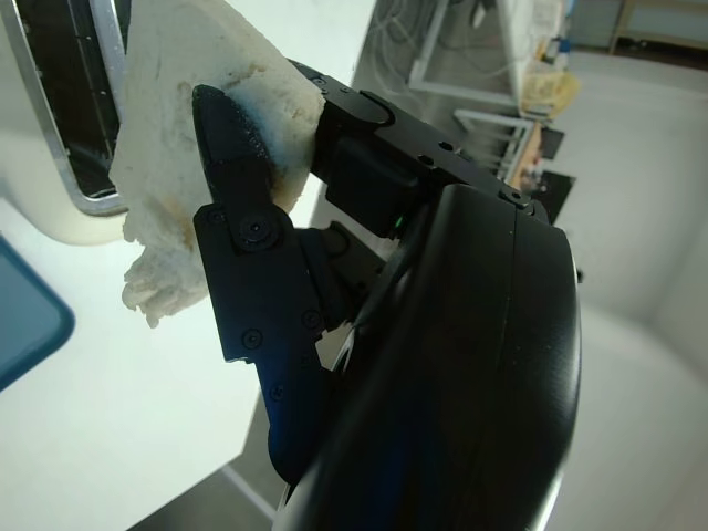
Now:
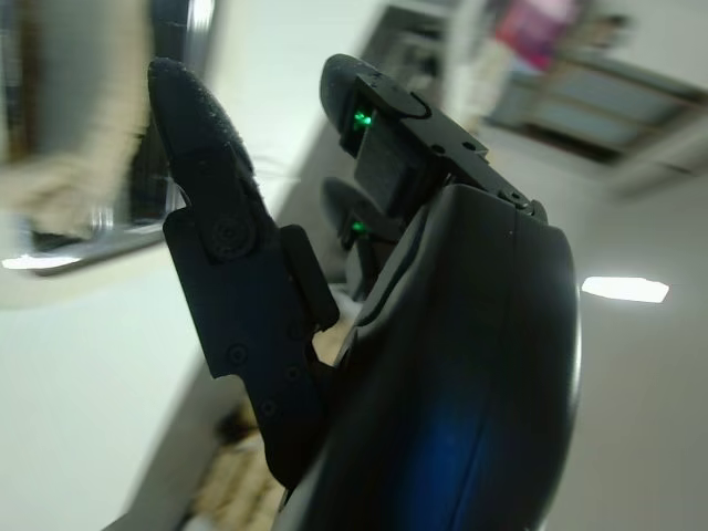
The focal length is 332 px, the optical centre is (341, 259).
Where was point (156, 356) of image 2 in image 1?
hidden
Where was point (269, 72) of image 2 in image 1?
[282, 31]
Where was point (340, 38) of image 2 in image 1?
out of view
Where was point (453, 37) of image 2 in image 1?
out of view
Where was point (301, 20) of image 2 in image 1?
out of view
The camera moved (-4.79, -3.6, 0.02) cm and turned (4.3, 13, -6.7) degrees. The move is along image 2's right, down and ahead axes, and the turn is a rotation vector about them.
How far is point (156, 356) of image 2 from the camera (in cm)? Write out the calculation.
In image 1: hidden, so can't triangulate
Depth by eye ≈ 52.8 cm
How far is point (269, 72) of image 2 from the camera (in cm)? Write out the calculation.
In image 1: (282, 31)
Lens distortion: small
With the camera's turn undone = (282, 31) rotated by (-4.3, -13, 6.7) degrees = (232, 45)
Shift in x = 232 − 269 = -37 px
Pixels from centre = 232 − 341 = -109 px
Depth = (focal length × move right − pixels from centre × move ahead) ÷ shift = (332 × (-4.79) − (-109) × 0.02) ÷ (-37) = (-1590.28 − (-2.18)) ÷ (-37) = -1588.1 ÷ (-37) = 42.9 cm
